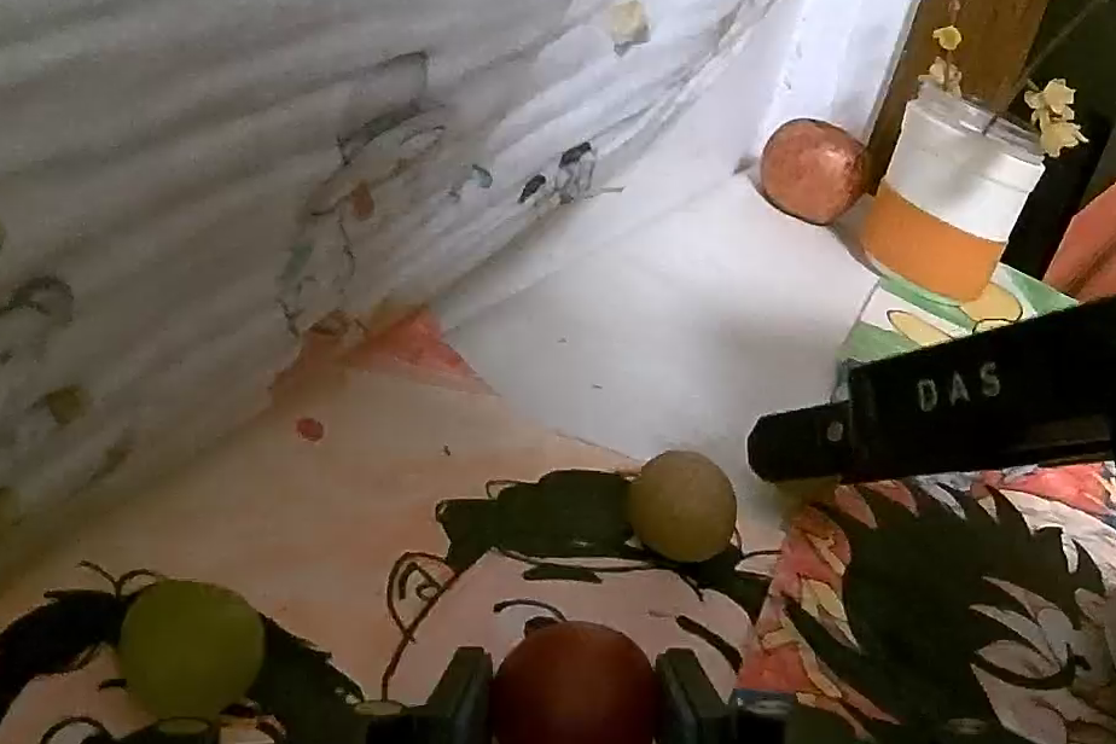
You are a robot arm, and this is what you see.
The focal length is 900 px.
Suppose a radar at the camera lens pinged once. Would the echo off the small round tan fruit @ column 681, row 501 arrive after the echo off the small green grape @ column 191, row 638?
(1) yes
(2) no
(1) yes

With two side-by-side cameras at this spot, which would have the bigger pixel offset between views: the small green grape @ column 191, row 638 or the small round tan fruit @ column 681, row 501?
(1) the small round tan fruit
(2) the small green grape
(2) the small green grape

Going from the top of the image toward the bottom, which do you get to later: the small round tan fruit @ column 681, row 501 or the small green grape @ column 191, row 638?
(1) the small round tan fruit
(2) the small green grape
(2) the small green grape

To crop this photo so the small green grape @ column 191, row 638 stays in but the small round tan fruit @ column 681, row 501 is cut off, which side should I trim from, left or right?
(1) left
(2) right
(2) right

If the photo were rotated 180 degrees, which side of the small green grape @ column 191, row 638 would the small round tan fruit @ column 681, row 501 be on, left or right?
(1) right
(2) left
(2) left

